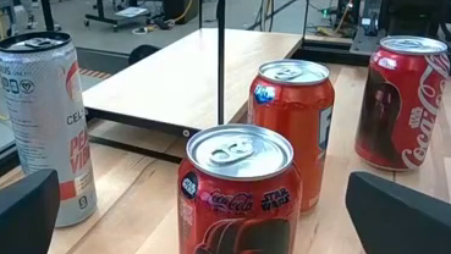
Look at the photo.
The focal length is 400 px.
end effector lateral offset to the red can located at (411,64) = 7.8 inches right
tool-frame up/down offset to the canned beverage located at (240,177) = 1.3 inches down
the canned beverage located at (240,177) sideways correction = 0.9 inches right
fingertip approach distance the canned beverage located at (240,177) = 2.6 inches
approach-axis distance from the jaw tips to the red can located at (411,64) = 9.4 inches
